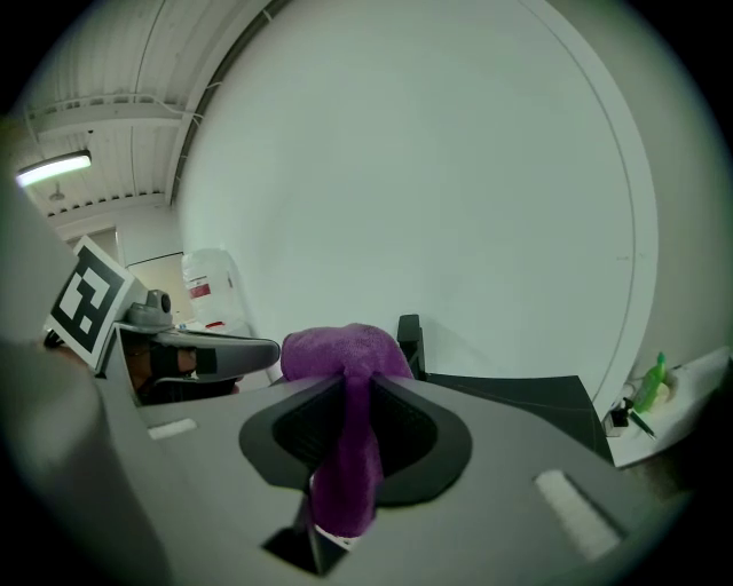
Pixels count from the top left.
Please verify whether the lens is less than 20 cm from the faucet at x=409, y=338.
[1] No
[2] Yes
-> [1]
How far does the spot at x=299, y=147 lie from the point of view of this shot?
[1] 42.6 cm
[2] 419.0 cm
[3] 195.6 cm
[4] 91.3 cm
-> [1]
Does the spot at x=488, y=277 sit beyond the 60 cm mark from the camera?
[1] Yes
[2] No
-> [2]
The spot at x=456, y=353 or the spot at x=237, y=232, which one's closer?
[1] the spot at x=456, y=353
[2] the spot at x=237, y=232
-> [1]
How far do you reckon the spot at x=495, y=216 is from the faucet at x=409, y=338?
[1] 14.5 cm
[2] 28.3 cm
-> [2]
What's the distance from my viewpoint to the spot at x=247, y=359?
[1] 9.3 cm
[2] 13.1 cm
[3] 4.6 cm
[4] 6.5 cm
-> [2]
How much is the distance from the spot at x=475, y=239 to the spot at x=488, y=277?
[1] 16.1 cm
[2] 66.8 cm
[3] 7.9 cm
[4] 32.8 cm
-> [3]
